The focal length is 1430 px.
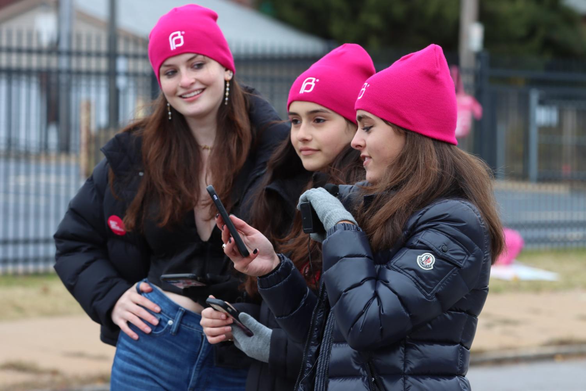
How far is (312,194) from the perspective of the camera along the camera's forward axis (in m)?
4.14

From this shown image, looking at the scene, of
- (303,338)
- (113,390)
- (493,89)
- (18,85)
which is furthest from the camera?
(493,89)

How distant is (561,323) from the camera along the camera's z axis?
13665 mm

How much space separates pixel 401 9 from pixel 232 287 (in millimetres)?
51606

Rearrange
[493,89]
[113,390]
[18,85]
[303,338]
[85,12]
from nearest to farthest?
1. [303,338]
2. [113,390]
3. [18,85]
4. [493,89]
5. [85,12]

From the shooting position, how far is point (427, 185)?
395 centimetres

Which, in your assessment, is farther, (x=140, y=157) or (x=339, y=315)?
(x=140, y=157)

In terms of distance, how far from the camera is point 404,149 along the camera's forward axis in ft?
13.5

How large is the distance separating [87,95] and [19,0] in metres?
37.9

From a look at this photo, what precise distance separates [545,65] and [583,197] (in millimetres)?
2485

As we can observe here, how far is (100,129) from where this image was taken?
58.5 feet

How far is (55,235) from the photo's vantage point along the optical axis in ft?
18.4

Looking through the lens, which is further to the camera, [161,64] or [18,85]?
[18,85]

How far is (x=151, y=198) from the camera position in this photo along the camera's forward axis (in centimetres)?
537

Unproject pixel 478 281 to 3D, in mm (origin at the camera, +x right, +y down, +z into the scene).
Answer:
(508, 235, 3914)

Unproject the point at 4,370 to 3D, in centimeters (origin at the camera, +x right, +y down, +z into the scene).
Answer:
(-203, 123, 1007)

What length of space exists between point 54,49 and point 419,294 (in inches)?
545

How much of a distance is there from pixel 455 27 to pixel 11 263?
42915mm

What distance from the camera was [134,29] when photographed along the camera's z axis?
47.3 meters

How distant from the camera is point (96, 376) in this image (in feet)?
32.9

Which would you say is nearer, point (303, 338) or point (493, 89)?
point (303, 338)

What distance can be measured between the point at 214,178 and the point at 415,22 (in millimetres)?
52586

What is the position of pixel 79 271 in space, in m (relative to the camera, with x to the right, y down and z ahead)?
(-0.83, 0.30, 5.54)
